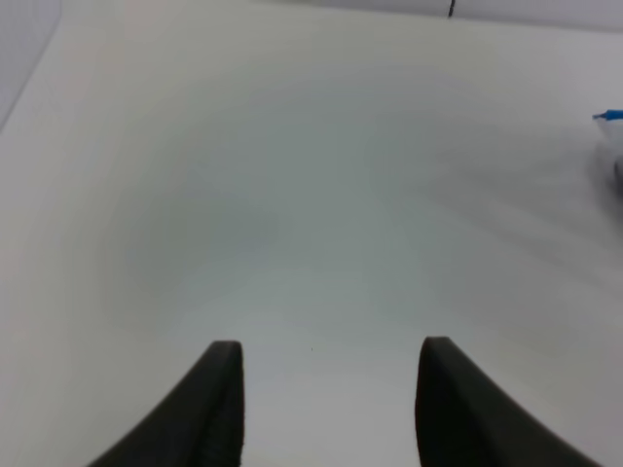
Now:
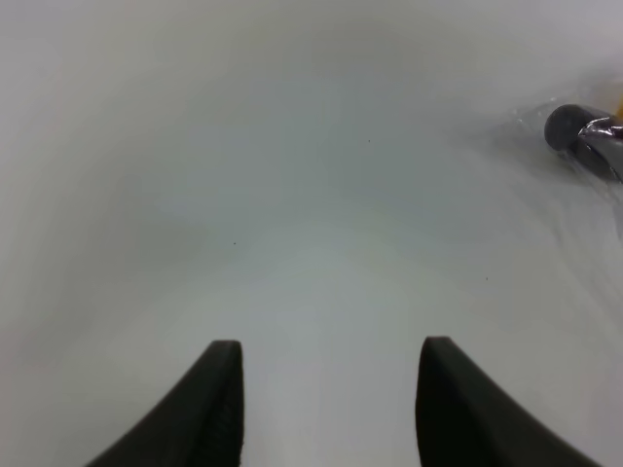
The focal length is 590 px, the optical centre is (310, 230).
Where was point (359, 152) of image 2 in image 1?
[449, 258]
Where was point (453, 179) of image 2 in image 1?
[548, 298]
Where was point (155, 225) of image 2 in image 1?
[241, 326]
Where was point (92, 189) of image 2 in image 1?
[183, 281]
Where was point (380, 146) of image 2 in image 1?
[471, 253]
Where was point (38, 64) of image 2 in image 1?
[137, 142]
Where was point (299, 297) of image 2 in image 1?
[382, 423]
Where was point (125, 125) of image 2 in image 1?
[216, 213]
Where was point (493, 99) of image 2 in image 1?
[594, 206]
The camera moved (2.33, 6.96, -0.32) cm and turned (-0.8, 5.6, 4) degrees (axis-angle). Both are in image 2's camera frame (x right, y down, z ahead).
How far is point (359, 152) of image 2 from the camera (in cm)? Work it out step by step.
Match in image 1: (449, 258)
Lens distortion: small
With the camera's turn undone = (449, 258) rotated by (0.8, -5.6, -4) degrees = (391, 242)
Parallax in y = 242 - 152 = 90 px
Pixels from centre = 242 - 230 = 12 px
Depth = (focal length * move down - pixels from centre * move ahead) / parallax = (590 * 6.96 - 12 * (-0.32)) / 90 = (4106.4 - (-3.84)) / 90 = 4110.24 / 90 = 45.7 cm
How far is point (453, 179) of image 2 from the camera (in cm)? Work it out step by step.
Match in image 1: (548, 298)
Lens distortion: small
With the camera's turn undone = (548, 298) rotated by (0.8, -5.6, -4) degrees = (487, 273)
Parallax in y = 273 - 179 = 94 px
Pixels from centre = 273 - 230 = 43 px
Depth = (focal length * move down - pixels from centre * move ahead) / parallax = (590 * 6.96 - 43 * (-0.32)) / 94 = (4106.4 - (-13.76)) / 94 = 4120.16 / 94 = 43.8 cm
